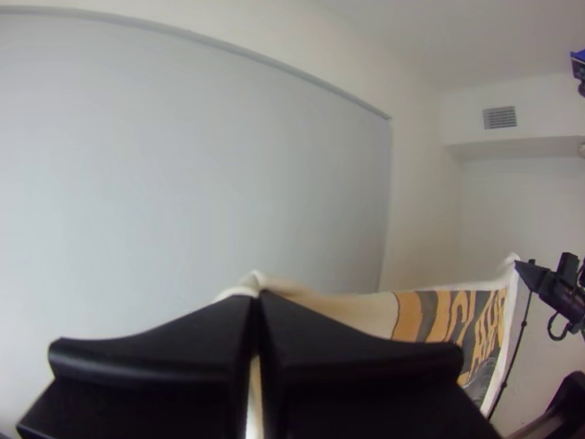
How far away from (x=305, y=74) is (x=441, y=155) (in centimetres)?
112.7

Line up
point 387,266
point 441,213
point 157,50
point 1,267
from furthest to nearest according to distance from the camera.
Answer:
point 441,213
point 387,266
point 157,50
point 1,267

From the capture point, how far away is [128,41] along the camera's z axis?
0.69 m

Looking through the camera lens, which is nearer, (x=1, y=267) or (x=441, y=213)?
(x=1, y=267)

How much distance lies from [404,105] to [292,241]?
3.322 ft

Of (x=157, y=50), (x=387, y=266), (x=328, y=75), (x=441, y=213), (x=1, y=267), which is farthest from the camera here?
(x=441, y=213)

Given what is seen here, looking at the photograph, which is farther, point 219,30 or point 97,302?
point 219,30

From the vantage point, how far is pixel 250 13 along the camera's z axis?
3.026 feet

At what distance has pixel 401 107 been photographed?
144.9 centimetres

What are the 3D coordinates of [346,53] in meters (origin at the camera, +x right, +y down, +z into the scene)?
(0.266, -0.752, 1.205)

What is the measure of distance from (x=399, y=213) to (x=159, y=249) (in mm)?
1127

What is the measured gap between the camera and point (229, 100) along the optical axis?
0.90m

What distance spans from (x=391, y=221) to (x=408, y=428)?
143.2 centimetres

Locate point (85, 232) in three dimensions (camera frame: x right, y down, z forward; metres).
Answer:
(-0.554, 0.037, 0.667)

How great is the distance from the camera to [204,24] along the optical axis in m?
0.82

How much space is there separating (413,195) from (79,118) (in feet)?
4.98

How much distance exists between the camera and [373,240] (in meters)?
1.32

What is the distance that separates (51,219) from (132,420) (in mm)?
844

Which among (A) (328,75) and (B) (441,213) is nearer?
(A) (328,75)

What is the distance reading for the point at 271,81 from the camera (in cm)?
98.7

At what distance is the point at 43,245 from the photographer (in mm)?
595

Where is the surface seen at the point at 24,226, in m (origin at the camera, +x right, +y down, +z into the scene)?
(-0.707, 0.017, 0.560)

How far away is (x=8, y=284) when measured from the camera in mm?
525
